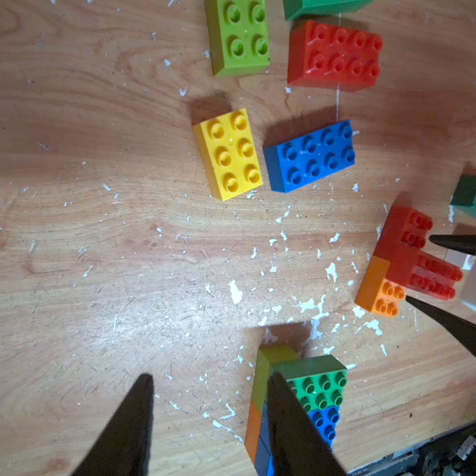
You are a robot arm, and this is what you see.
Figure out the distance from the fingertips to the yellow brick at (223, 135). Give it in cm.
12.9 cm

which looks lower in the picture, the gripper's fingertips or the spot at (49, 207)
The gripper's fingertips

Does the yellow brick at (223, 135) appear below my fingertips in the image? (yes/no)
No

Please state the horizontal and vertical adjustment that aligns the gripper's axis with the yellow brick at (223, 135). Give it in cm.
Right: 0.8 cm, up: 6.4 cm

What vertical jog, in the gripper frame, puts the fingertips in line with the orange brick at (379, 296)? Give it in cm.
Down: 7.0 cm

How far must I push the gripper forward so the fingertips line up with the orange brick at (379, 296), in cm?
13.4 cm

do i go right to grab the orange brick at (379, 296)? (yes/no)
Yes

